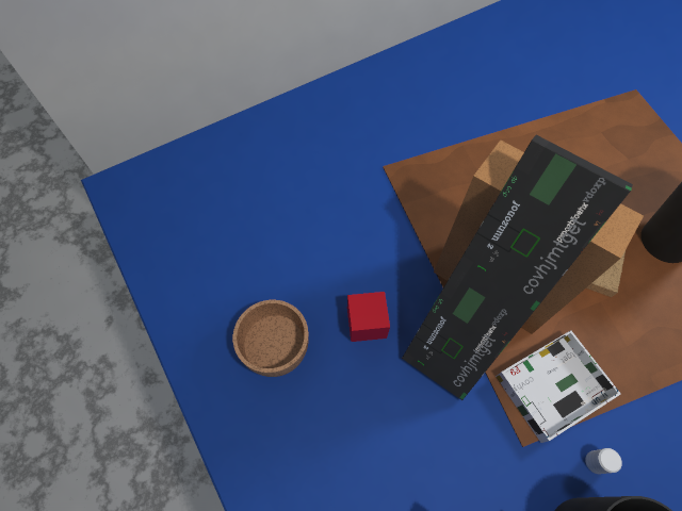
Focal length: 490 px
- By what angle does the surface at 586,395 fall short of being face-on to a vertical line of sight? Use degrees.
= 0
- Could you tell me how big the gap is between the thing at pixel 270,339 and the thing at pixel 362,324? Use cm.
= 3.9
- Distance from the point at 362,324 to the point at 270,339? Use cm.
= 9.2
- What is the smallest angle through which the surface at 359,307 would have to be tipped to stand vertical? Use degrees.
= 90
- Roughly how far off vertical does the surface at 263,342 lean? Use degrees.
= 90
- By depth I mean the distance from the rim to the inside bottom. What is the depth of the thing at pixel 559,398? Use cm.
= 1.7
